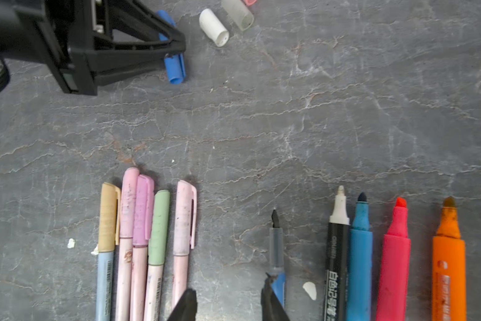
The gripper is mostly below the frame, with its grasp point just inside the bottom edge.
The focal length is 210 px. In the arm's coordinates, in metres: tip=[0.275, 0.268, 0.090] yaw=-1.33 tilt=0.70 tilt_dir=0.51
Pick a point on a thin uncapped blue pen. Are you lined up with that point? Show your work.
Thin uncapped blue pen: at (276, 246)
Spot straight below the gripper: (246, 271)
Offset right in the picture ~ 0.024 m
Offset up in the picture ~ 0.019 m
Picture right, in the arm's axes = (cos(yaw), sin(yaw)) = (cos(-1.33), sin(-1.33)) = (0.238, -0.971)
Picture up, in the arm's axes = (-sin(yaw), cos(yaw)) = (0.971, 0.238)
Move = offset right * picture right + offset up * picture up = 0.024 * (0.238, -0.971) + 0.019 * (0.971, 0.238) = (0.024, -0.019) m
Goal = tip + move = (0.275, 0.268) + (0.024, -0.019) = (0.299, 0.249) m
Length of the move = sqrt(0.024**2 + (-0.019)**2) = 0.031 m
Lined up (within 0.02 m)? 0.031 >= 0.02, so no
